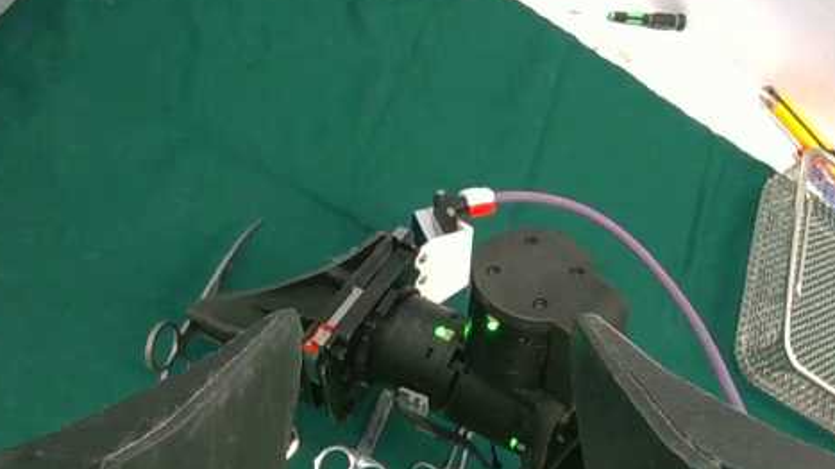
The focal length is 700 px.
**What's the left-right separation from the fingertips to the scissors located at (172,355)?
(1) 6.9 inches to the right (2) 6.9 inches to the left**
2

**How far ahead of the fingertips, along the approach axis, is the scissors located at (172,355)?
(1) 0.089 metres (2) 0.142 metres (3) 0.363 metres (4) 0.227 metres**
2

